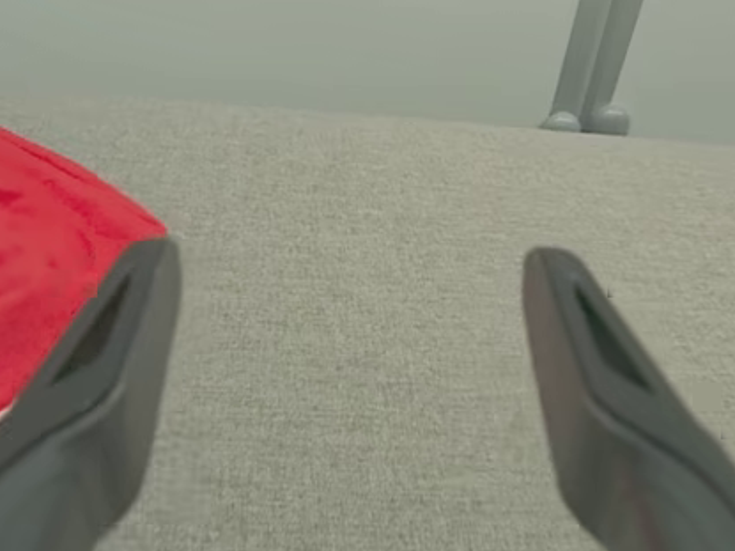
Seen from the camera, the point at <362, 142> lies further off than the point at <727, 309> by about 8.8 cm.
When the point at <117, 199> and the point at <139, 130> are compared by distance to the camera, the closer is the point at <117, 199>.
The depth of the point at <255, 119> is 43.3 cm.
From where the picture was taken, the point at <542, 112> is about 79.0 cm away.
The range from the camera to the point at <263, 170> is 37.7 cm.
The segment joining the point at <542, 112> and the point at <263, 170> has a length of 47.3 cm.
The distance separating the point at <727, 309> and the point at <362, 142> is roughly 18.1 cm.
